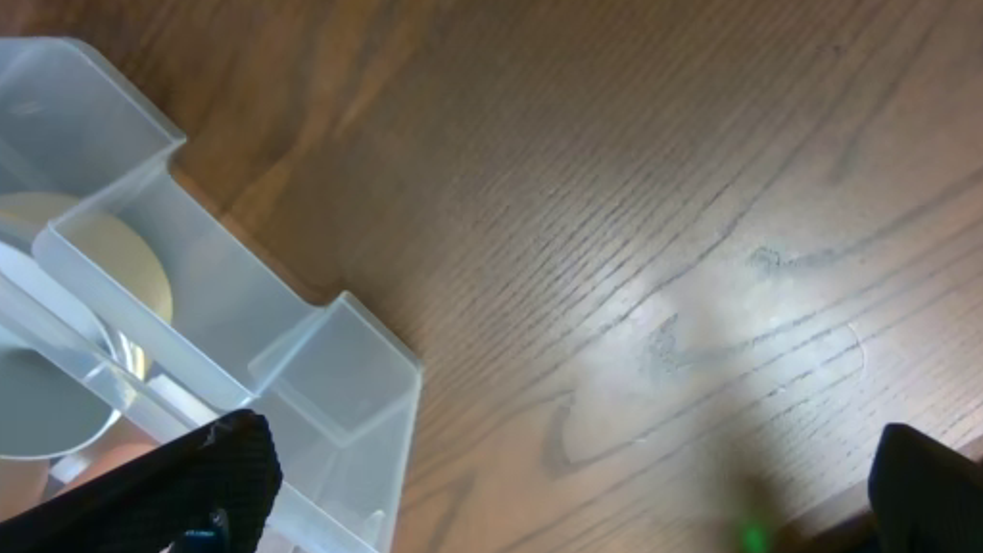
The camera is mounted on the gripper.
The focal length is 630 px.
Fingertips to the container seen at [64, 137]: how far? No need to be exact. about 12 inches
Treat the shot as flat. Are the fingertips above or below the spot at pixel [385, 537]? above
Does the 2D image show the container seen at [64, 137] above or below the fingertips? above
